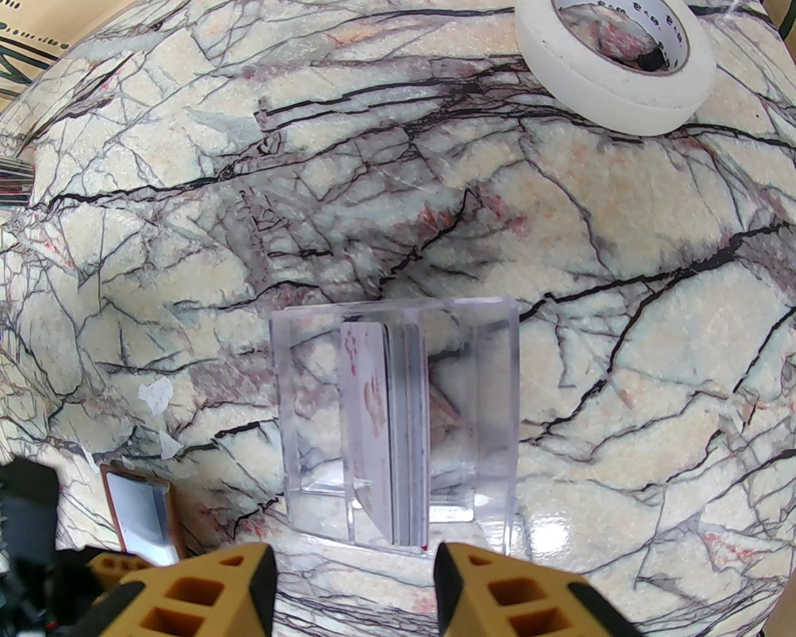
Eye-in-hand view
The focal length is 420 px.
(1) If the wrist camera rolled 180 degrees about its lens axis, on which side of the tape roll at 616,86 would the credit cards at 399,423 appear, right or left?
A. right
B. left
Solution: A
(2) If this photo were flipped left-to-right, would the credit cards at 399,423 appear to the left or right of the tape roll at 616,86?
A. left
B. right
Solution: B
